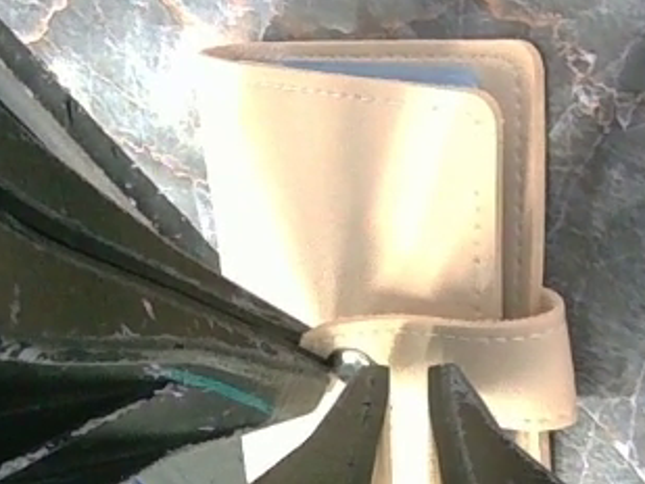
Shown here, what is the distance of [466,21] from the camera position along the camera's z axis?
5.97 inches

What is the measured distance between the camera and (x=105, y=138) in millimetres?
245

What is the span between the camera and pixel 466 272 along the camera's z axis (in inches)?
5.82

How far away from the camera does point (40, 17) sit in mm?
253

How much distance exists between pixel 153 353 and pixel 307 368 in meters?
0.039

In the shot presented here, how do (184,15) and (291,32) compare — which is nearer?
(291,32)

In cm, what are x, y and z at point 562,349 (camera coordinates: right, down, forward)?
(4.0, 1.8, 14.5)

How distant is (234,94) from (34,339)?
0.285 ft

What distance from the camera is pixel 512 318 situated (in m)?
0.151

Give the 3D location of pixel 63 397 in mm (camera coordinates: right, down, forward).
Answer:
(-35, 21, 127)

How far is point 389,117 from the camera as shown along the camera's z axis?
149 millimetres

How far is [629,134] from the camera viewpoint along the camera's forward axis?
0.441ft

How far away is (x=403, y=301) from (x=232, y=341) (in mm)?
35

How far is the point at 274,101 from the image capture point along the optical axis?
0.167m

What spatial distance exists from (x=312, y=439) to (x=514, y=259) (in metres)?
0.058

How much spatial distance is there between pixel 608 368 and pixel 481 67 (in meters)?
0.055

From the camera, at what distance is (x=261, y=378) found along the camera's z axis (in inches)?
5.63

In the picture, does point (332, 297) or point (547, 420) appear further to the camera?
point (332, 297)

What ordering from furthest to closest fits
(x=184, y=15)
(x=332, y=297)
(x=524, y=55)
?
(x=184, y=15), (x=332, y=297), (x=524, y=55)

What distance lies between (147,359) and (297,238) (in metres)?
0.058

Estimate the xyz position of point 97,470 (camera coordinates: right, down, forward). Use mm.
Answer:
(-35, 36, 146)

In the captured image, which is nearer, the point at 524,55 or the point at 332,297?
the point at 524,55

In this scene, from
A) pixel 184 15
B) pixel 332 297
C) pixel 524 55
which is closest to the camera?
pixel 524 55
